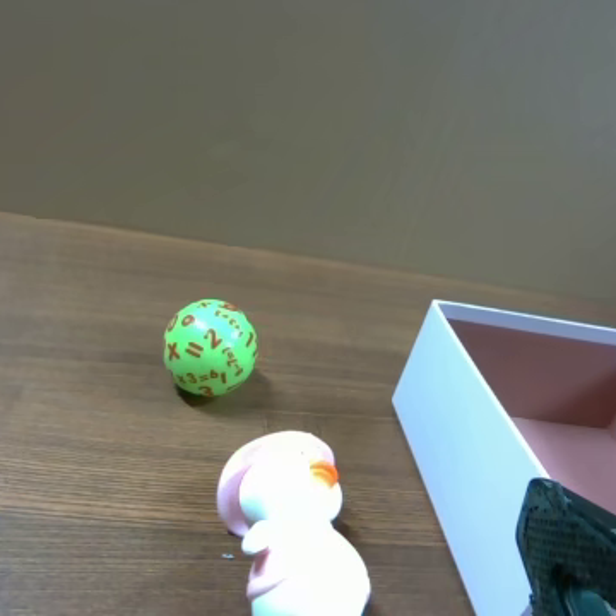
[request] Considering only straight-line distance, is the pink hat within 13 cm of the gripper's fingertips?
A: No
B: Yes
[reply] A
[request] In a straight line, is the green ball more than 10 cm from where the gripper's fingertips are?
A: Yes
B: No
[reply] A
